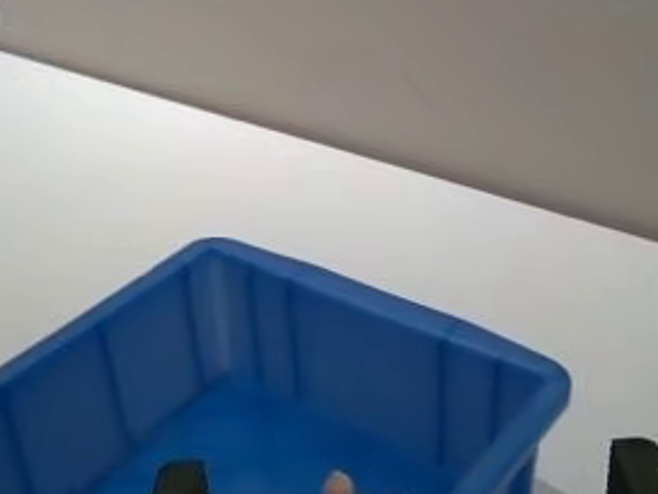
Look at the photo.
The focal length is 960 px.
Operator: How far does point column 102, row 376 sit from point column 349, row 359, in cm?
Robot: 9.9
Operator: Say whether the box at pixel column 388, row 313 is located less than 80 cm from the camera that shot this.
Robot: Yep.
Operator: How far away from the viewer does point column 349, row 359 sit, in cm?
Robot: 39.6
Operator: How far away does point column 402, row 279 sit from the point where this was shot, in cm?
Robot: 51.8
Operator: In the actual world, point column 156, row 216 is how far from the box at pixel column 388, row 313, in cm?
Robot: 25.1
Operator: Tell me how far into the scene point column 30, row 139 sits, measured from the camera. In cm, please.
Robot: 67.5
